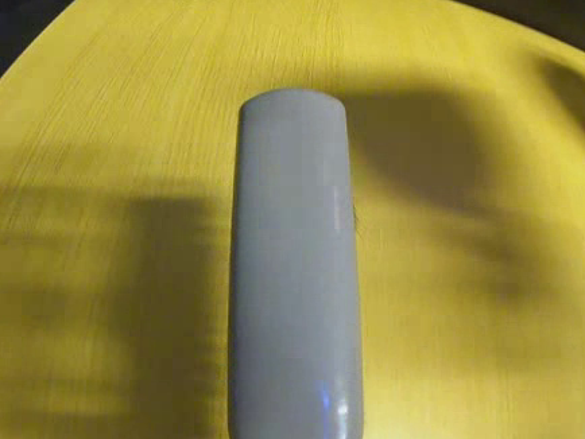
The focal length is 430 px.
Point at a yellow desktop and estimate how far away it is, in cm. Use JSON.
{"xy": [73, 181], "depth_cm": 26.5}
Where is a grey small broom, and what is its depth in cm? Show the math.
Location: (295, 288)
Endpoints: (229, 417), (363, 417)
Size in the image = 363 - 229 = 134 px
True size ≈ 3.4 cm
Distance from the camera = focal length × true size / size in the image = 430 × 3.4 / 134 = 10.9 cm
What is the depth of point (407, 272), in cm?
27.6
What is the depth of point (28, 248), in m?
0.238
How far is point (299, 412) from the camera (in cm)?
10.0
